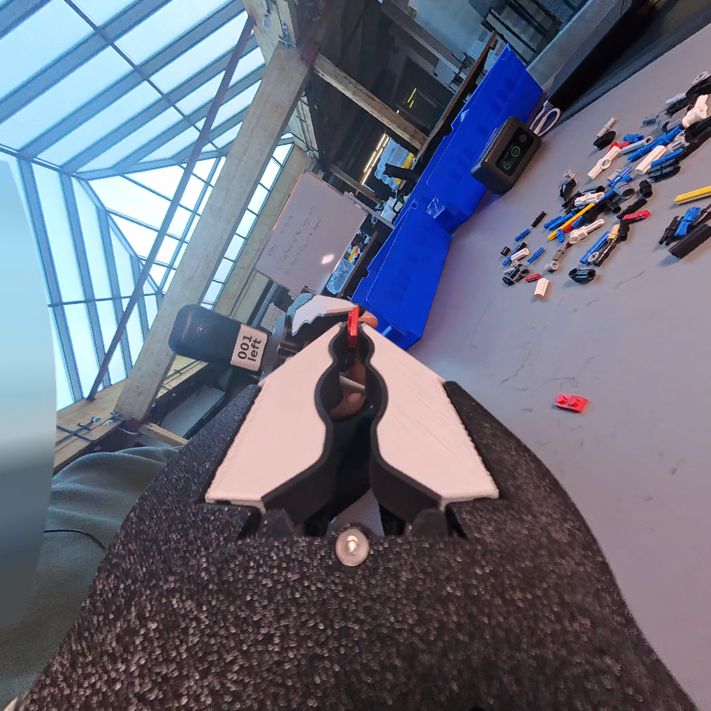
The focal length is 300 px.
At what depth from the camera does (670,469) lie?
0.12 meters

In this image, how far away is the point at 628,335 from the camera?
161 millimetres

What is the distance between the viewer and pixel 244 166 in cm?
478.5

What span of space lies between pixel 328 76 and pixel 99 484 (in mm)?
6256

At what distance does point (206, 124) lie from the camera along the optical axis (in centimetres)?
451.9

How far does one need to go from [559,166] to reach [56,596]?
586 millimetres

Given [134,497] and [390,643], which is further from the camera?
[134,497]

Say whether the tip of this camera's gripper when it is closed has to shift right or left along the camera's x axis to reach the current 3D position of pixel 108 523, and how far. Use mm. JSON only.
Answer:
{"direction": "left", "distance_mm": 222}

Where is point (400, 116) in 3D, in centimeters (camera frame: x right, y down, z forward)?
(73.7, -395.4, 492.7)

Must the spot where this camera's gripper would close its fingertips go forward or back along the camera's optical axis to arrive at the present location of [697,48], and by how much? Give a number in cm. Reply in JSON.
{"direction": "forward", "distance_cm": 7.7}

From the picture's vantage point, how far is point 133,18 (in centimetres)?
377.0

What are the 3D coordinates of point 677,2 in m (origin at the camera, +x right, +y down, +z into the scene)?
(0.313, -0.343, 0.290)

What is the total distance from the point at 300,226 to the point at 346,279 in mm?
818

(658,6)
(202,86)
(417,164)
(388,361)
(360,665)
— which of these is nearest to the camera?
(360,665)

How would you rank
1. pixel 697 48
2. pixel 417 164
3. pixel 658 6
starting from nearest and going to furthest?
pixel 697 48 < pixel 658 6 < pixel 417 164

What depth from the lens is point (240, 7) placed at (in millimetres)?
4302

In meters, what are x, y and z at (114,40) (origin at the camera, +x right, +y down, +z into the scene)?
(-3.079, -4.019, 3.807)

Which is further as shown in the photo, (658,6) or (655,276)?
(658,6)

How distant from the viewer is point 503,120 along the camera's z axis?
53.3 centimetres

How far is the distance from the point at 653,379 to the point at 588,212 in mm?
161

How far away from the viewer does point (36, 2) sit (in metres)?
3.13

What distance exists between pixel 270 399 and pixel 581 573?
7.9 centimetres

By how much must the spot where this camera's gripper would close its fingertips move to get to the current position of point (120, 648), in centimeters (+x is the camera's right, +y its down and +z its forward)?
(-3.2, 5.5, -11.2)

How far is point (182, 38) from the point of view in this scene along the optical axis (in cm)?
429.4

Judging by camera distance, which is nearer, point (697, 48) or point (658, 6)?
point (697, 48)

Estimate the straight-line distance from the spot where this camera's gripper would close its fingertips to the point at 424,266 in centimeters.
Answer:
39.4

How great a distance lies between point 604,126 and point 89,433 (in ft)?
20.67
